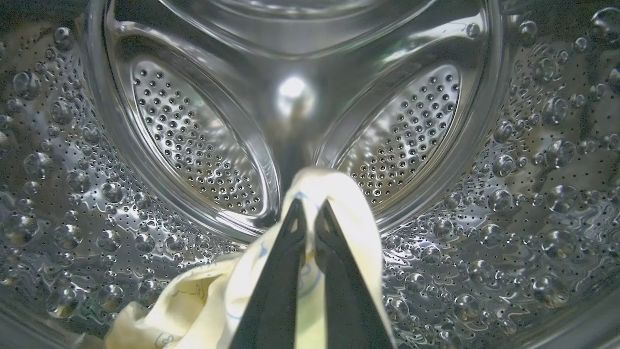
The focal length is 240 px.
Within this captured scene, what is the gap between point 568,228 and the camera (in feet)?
0.606

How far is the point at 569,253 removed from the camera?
18.0 cm
